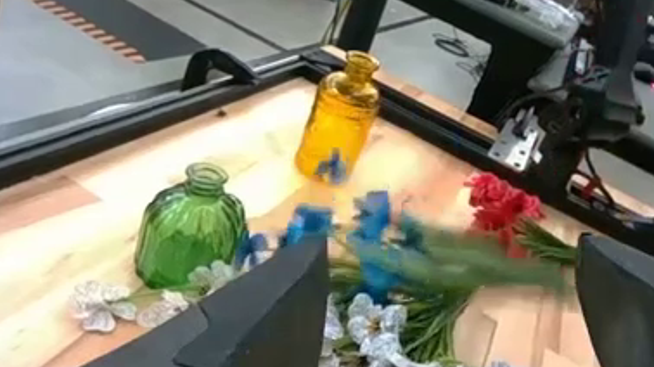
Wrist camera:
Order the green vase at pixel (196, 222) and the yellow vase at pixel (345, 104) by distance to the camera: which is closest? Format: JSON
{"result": "green vase"}
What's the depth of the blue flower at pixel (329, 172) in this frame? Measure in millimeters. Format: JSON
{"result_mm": 565}
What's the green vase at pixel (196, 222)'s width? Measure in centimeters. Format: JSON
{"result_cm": 7.2}
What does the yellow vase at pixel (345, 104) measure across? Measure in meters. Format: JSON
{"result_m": 0.059}
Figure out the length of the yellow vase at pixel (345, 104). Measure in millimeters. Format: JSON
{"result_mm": 128}
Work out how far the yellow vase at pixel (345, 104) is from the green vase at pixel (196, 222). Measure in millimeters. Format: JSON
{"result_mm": 213}
